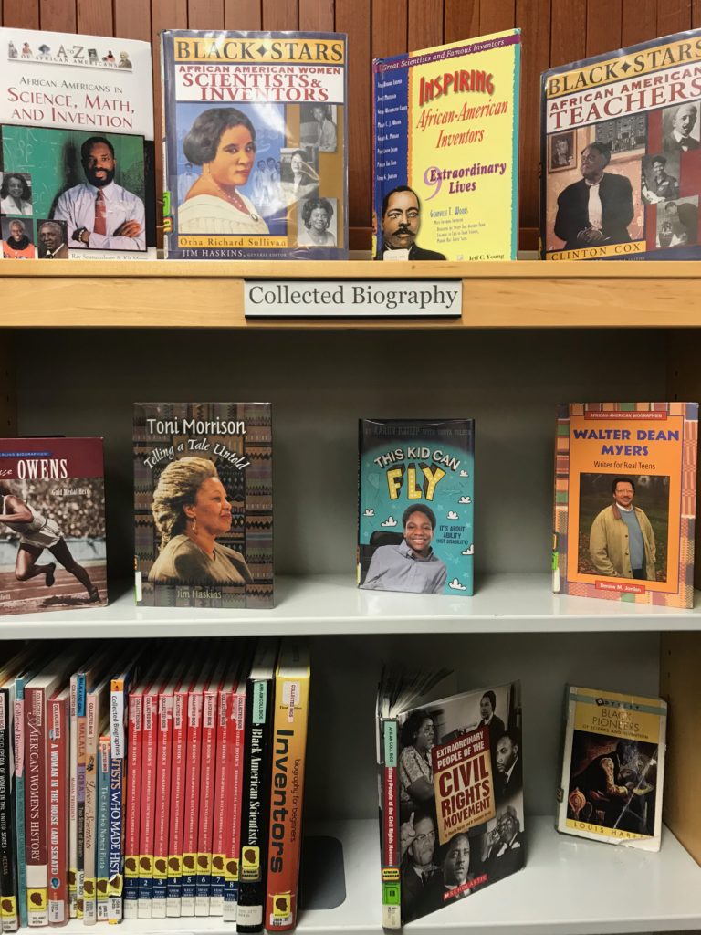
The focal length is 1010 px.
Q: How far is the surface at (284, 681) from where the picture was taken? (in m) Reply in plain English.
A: It's roughly 0.998 m from the lens.
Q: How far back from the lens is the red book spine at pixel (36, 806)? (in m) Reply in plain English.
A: The camera is 0.999 m from the red book spine at pixel (36, 806).
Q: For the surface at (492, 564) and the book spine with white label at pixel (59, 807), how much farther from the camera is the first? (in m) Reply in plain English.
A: 0.209 m.
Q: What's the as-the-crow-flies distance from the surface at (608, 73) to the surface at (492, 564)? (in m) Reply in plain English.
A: I get 0.557 m.
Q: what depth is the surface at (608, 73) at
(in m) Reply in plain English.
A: I'd estimate 0.992 m.
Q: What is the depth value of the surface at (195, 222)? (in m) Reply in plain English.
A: Looks like 0.985 m.
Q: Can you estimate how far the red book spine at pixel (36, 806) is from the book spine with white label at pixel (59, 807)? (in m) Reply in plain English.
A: They're about 0.023 m apart.
